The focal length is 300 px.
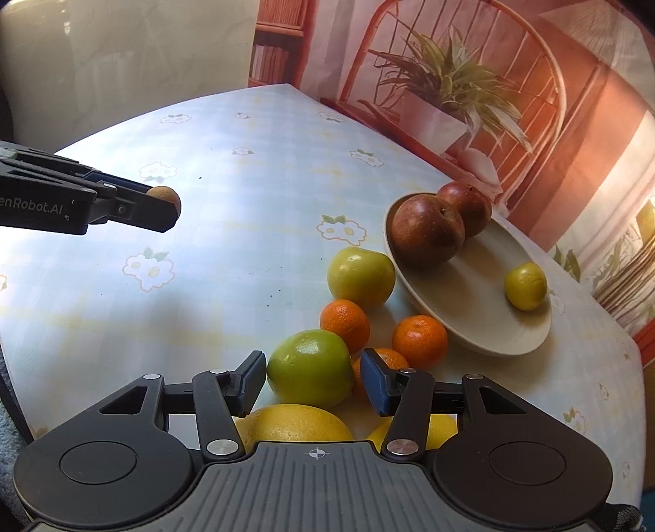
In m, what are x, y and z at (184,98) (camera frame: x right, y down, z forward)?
(-0.450, -0.659, 0.870)

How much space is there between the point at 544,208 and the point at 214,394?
600 millimetres

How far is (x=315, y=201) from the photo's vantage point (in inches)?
12.01

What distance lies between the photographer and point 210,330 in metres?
0.20

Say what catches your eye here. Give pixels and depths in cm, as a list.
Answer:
- small yellow-green fruit [526, 287]: 24.2 cm
- large green fruit [309, 368]: 15.5 cm
- green apple [360, 276]: 20.4 cm
- cream plate [471, 327]: 24.1 cm

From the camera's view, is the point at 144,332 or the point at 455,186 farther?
the point at 455,186

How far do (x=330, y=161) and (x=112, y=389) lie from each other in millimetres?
337

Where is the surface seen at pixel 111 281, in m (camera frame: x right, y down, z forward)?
(-0.158, -0.003, 0.206)

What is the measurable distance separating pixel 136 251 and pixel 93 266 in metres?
0.04

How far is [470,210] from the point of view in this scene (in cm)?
26.4

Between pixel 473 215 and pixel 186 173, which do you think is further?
pixel 186 173

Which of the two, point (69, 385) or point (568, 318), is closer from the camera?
point (69, 385)

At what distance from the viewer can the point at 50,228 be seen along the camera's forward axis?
0.291ft

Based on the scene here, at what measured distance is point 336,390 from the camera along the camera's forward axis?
0.518 ft

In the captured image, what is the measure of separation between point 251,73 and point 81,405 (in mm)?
861

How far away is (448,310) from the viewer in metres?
0.25

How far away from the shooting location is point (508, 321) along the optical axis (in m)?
0.25

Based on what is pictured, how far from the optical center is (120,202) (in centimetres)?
13.0
